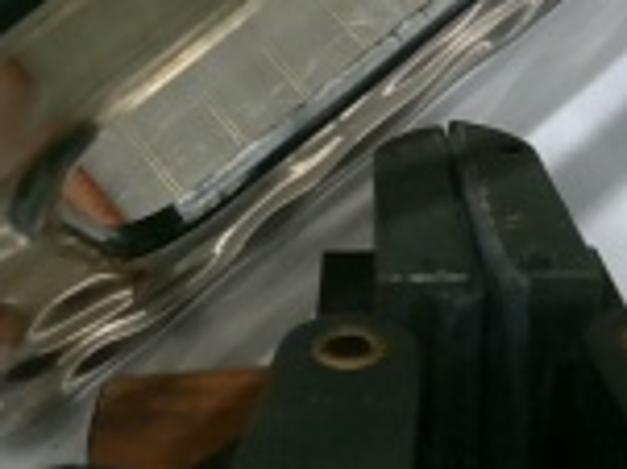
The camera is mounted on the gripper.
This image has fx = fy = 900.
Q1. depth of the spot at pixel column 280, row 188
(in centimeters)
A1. approx. 8.6 cm

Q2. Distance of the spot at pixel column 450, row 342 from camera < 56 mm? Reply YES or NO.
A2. NO

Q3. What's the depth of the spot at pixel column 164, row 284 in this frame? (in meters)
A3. approx. 0.091 m

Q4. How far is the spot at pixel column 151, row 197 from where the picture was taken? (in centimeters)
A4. approx. 11.7 cm

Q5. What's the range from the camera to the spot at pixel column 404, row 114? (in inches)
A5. approx. 4.3 in

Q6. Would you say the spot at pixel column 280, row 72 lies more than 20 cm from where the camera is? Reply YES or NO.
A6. NO

